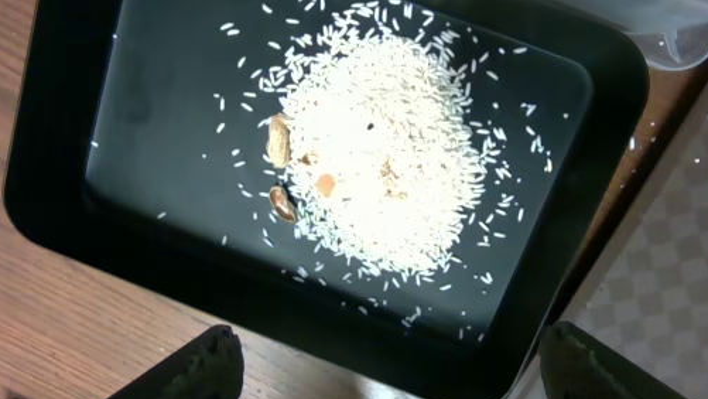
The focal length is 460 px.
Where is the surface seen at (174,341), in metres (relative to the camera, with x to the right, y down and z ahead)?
(-0.111, 0.088, 0.295)

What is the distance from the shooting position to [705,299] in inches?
8.97

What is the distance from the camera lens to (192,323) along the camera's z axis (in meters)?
0.290

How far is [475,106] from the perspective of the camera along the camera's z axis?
229 mm

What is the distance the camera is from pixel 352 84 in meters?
0.237

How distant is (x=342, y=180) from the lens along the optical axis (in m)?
0.248

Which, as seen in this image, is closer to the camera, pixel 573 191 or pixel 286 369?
pixel 573 191

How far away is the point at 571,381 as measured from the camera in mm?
74

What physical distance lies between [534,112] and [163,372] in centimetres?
20.5

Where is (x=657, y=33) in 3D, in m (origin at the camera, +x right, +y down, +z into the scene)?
(0.142, -0.078, 0.202)

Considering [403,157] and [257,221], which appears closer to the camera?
[403,157]

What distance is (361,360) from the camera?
23.6 centimetres

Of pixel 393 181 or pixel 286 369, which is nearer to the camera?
pixel 393 181

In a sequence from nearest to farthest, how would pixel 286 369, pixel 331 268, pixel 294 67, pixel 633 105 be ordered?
pixel 633 105
pixel 294 67
pixel 331 268
pixel 286 369

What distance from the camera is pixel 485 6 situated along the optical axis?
0.204 meters

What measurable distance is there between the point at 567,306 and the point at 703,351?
0.251 feet

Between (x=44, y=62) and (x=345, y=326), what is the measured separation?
8.02 inches

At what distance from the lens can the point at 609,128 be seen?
0.665 feet

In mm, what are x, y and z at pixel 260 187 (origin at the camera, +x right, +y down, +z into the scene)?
(-51, -7, 259)

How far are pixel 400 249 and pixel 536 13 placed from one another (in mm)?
135

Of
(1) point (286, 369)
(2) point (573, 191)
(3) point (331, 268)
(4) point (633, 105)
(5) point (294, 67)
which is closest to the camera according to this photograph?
(4) point (633, 105)

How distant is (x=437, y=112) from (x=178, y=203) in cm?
15.5

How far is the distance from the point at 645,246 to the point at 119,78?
0.298m
